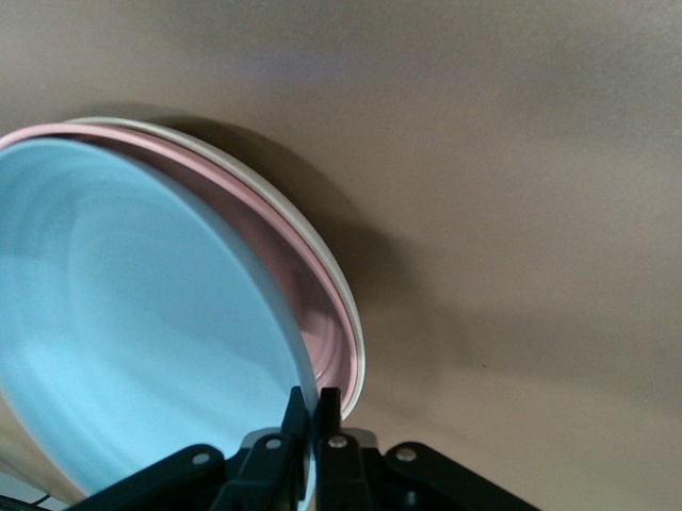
What distance is there between the cream-beige flat round plate near [346, 309] and the pale pink flat round plate near [325, 319]? Answer: 2.7 cm
Say how far the point at [626, 390] is from the point at [546, 166]. Answer: 11.1 cm
what is distance of the cream-beige flat round plate near [346, 309] to the camera Answer: 15.9 cm
What's the range from the camera to the pale pink flat round plate near [325, 319]? Answer: 18.2 cm
At what distance from the camera does the point at [243, 25] appear? Answer: 14.7 cm
The point at [380, 211] or the point at [546, 166], farther from camera? Answer: the point at [380, 211]
